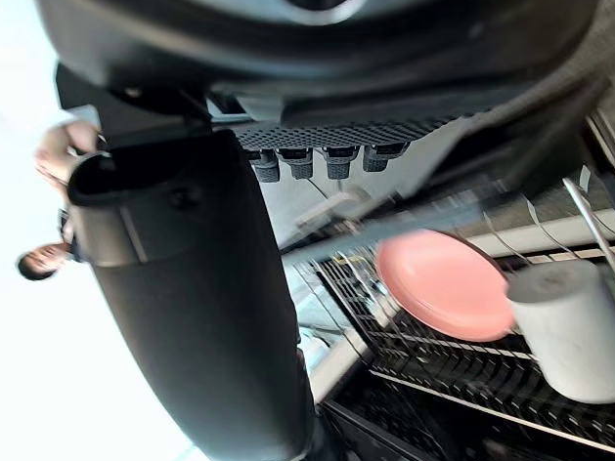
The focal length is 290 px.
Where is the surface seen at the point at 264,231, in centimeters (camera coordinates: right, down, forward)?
(-1.0, 0.0, 6.5)

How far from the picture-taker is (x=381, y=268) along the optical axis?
50.4 cm

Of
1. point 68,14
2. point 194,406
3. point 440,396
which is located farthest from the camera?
point 440,396

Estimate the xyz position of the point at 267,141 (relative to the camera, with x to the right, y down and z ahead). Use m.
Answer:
(-0.012, -0.027, 0.092)

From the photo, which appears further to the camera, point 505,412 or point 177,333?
point 505,412

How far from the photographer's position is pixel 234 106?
0.063 m

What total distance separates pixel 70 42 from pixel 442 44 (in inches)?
2.29

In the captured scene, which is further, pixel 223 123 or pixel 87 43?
pixel 223 123

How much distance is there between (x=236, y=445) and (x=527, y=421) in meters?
0.519

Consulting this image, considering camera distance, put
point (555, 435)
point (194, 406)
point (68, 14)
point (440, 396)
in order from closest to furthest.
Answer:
point (68, 14)
point (194, 406)
point (555, 435)
point (440, 396)

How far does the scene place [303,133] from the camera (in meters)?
0.084

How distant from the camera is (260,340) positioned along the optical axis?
0.212 ft

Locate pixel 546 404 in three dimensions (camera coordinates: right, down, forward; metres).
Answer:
(0.332, 0.243, 0.403)

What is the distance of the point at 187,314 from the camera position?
5.5cm

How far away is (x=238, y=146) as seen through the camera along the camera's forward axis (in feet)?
0.200

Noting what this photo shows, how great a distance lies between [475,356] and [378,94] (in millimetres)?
638

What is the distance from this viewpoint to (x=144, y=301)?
5.3cm

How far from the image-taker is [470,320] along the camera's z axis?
0.464 m

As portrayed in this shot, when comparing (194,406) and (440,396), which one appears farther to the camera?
(440,396)

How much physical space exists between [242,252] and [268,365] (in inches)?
1.10

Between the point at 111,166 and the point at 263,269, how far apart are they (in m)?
0.033

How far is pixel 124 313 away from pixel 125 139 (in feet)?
0.101

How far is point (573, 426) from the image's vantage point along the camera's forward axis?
359 millimetres
